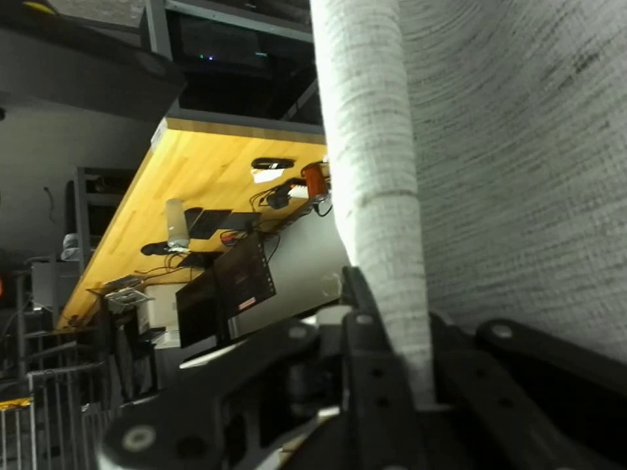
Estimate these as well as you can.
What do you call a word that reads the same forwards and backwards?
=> A palindrome
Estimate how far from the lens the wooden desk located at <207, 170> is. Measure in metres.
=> 1.77 metres.
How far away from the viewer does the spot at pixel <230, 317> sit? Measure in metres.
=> 2.35 metres.
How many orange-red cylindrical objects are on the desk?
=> There is one orange-red cylindrical object on the desk.
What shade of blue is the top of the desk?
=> The desk top isn't blue; it is a yellowish-brown wood colour.
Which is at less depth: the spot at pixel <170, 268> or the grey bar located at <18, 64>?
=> The grey bar located at <18, 64>.
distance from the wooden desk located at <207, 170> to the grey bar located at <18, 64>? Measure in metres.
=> 1.60 metres.
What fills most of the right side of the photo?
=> Whitish-grey fabric
